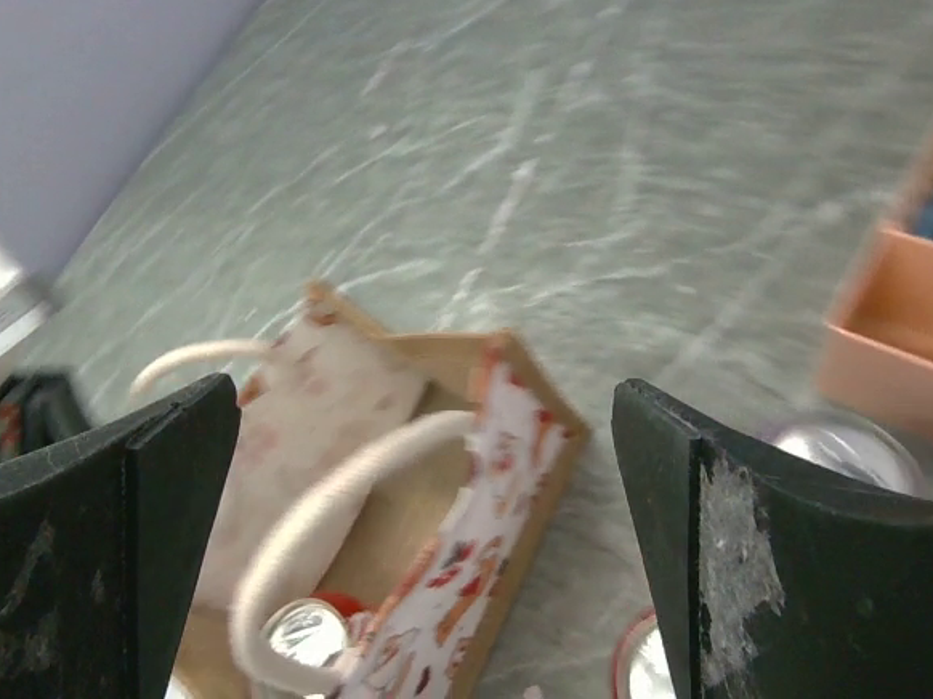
From the fingertips, the distance to the can at (638,659) comes to 0.177 m.
